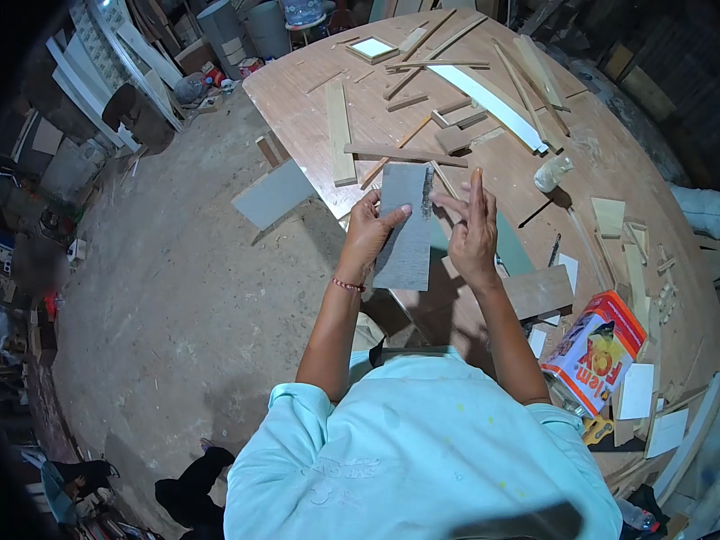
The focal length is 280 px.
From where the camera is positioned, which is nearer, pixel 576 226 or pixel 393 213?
pixel 393 213

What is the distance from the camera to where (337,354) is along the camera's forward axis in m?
0.354

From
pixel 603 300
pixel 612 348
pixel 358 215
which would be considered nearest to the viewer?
pixel 358 215

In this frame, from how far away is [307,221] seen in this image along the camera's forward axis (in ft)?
4.876

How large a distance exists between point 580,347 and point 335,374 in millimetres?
470

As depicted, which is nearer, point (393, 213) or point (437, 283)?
point (393, 213)

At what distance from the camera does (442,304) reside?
0.559 metres

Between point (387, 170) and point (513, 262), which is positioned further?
point (513, 262)

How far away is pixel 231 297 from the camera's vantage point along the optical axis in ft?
4.731

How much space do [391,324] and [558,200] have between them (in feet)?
3.114

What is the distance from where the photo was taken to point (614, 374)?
0.367 m

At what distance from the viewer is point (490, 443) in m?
0.209

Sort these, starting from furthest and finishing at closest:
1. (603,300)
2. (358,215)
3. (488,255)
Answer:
(603,300)
(358,215)
(488,255)

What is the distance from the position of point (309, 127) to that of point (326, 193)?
242mm

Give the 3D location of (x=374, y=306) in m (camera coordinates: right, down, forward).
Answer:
(0.070, 0.180, 1.365)

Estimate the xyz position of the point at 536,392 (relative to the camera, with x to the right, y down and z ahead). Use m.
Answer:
(0.242, 0.173, 0.301)

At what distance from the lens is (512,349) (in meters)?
0.319

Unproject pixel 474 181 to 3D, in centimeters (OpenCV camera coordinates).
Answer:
(12.3, -9.9, 27.5)

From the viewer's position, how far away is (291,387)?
294 mm

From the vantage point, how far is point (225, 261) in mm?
1490

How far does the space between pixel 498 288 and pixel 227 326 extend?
1.438 meters

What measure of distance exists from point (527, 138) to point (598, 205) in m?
0.288

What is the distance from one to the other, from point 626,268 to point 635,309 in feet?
0.419
